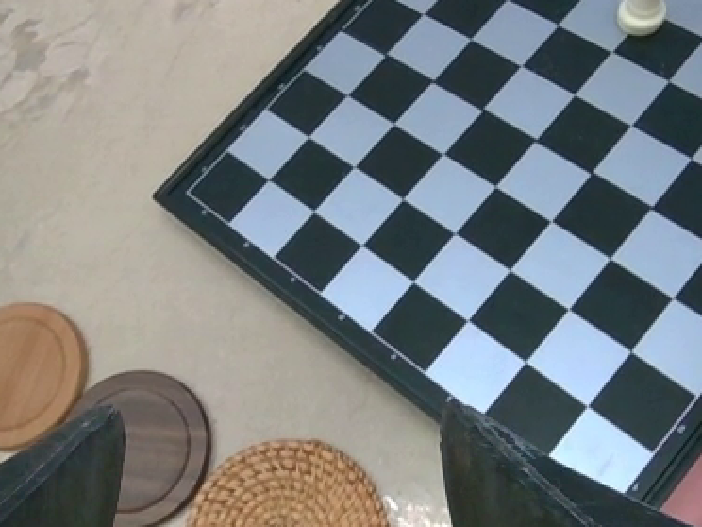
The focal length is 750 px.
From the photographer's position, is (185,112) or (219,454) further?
(185,112)

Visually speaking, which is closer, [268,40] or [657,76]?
[657,76]

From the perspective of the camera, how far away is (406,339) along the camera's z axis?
38.7 cm

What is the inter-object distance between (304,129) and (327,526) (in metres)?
0.23

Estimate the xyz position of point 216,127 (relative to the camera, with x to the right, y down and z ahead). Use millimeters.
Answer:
(-83, -82, 458)

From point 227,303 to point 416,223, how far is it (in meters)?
0.12

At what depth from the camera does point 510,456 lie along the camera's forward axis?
111mm

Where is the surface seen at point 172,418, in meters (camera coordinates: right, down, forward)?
(-0.098, 0.085, 0.397)

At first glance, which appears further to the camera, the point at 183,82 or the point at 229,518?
the point at 183,82

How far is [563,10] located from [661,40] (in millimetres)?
58

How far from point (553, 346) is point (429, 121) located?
0.15m

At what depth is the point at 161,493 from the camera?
379 millimetres

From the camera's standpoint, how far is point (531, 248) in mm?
400

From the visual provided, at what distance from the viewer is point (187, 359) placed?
1.368 feet

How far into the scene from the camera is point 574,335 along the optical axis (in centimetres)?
37.8

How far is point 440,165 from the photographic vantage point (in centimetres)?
42.8

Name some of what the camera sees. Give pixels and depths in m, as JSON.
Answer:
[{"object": "chessboard", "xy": [555, 170], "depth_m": 0.418}]

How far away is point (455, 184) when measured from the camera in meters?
0.42
